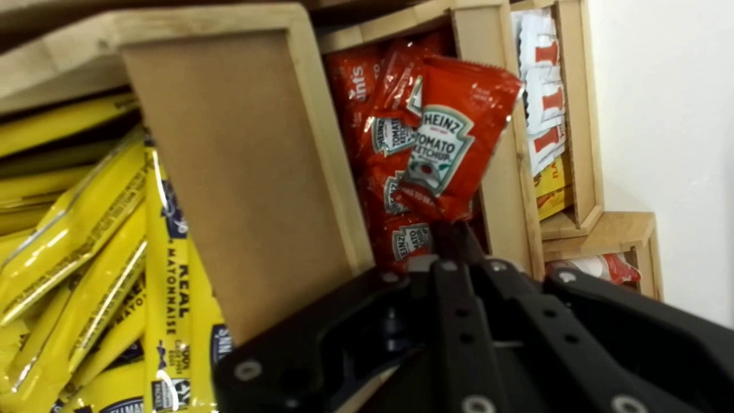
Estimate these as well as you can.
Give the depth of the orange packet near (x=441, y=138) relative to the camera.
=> Around 14.1cm.
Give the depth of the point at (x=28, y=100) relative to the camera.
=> Around 11.2cm.
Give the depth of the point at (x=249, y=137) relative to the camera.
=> Around 11.1cm.
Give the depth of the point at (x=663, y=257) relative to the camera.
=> Around 32.4cm.
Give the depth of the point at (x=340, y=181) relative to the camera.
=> Around 12.7cm.
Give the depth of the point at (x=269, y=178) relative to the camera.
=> Around 11.5cm.
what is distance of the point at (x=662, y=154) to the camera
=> Around 29.9cm.
